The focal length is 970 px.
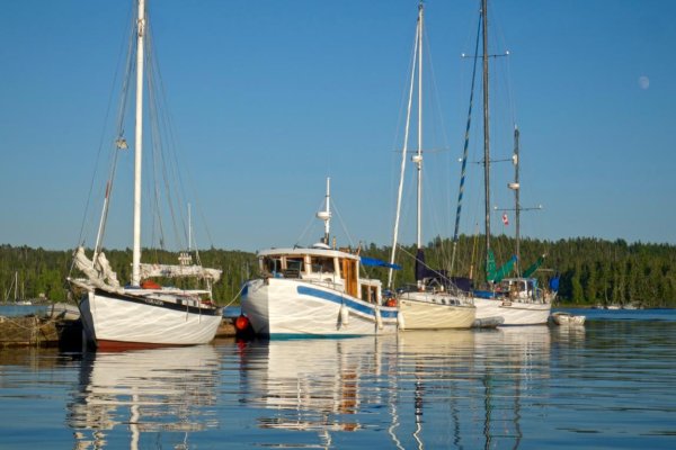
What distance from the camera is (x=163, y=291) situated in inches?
1481

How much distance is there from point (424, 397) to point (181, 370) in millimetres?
8672

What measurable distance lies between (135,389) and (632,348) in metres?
26.4

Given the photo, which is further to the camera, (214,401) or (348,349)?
(348,349)

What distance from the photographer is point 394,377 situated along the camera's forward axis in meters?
23.0

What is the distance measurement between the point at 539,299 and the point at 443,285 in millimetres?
18614

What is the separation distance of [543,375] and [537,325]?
49.3 metres

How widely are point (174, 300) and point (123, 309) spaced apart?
2.80 meters

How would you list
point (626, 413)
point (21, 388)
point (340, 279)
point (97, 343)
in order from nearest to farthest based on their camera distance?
point (626, 413), point (21, 388), point (97, 343), point (340, 279)

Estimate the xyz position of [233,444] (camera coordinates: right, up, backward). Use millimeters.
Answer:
(-1366, -2887, -12664)

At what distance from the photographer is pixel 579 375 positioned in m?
24.6

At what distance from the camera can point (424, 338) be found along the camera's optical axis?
156 ft

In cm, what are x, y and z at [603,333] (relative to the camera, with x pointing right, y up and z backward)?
(1643, -673, -5981)

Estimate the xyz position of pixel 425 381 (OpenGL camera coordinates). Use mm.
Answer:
(1959, -3526, -21672)

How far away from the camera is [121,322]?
3506 cm

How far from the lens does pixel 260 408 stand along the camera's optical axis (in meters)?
16.5

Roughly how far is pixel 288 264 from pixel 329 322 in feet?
11.0

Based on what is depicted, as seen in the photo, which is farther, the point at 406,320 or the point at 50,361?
the point at 406,320

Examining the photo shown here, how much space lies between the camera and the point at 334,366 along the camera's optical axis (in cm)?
2695

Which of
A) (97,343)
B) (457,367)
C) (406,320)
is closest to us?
(457,367)

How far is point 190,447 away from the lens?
12430 mm

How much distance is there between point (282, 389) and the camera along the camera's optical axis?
19.8 meters

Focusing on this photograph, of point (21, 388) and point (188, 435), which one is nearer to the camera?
point (188, 435)
